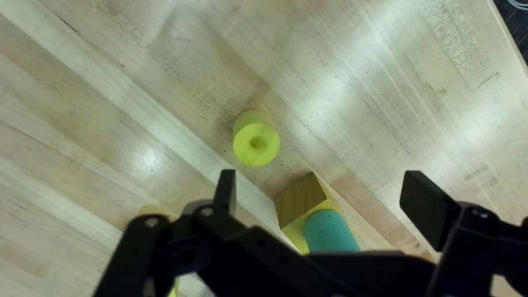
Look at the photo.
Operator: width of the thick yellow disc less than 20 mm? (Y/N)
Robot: N.
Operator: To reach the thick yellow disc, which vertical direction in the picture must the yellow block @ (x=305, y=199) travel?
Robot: up
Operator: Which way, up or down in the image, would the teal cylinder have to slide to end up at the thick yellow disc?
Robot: up
